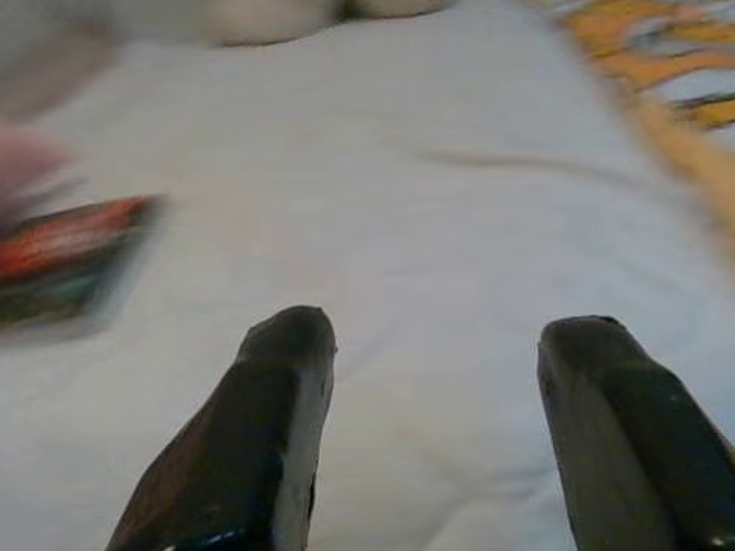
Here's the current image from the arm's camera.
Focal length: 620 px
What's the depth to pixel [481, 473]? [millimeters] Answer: Roughly 315 millimeters
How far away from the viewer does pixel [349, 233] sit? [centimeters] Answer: Roughly 50 centimeters
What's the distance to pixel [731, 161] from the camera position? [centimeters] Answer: Roughly 48 centimeters
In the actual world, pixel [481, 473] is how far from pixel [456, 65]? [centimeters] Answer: Roughly 66 centimeters
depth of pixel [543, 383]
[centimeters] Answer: Roughly 10 centimeters
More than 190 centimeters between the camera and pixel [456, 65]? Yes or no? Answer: No
